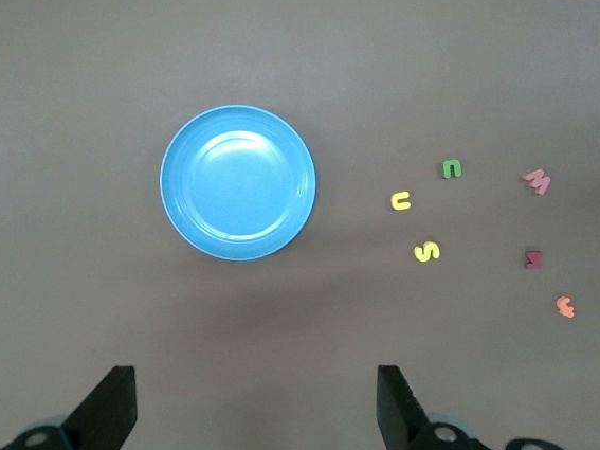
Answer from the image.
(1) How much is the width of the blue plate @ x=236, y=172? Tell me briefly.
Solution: Roughly 19.8 cm.
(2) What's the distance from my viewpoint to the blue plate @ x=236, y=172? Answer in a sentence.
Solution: It's about 53.6 cm away.
